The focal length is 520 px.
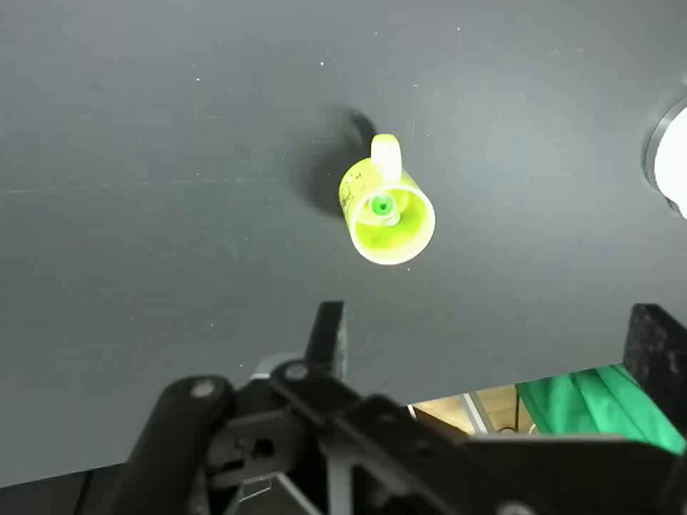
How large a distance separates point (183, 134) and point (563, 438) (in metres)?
0.519

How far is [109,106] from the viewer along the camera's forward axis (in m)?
0.526

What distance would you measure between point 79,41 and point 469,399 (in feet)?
3.710

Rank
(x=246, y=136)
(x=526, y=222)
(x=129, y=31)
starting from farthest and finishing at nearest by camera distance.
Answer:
(x=526, y=222)
(x=246, y=136)
(x=129, y=31)

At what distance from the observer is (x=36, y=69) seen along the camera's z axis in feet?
1.653

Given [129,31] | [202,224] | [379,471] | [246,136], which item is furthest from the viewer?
[202,224]

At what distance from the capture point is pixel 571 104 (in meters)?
0.587

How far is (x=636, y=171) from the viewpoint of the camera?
0.640 metres

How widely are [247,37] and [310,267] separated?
0.849 feet

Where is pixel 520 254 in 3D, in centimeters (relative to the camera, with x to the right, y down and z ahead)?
(23.3, -0.3, 67.3)

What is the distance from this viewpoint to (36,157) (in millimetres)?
538

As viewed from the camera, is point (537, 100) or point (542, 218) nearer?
point (537, 100)

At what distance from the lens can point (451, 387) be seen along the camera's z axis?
0.766m

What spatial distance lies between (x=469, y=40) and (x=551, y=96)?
0.120m

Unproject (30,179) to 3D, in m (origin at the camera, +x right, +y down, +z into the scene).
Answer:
(-0.305, -0.077, 0.547)

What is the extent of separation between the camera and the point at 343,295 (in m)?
0.662

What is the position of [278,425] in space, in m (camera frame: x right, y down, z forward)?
(-0.014, 0.036, 0.113)

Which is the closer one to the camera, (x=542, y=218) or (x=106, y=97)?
(x=106, y=97)

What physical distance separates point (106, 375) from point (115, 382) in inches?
0.54

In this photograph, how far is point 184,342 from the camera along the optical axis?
66.1 centimetres

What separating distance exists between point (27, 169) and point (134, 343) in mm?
225

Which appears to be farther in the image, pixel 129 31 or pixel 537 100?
pixel 537 100

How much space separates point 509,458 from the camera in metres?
0.089
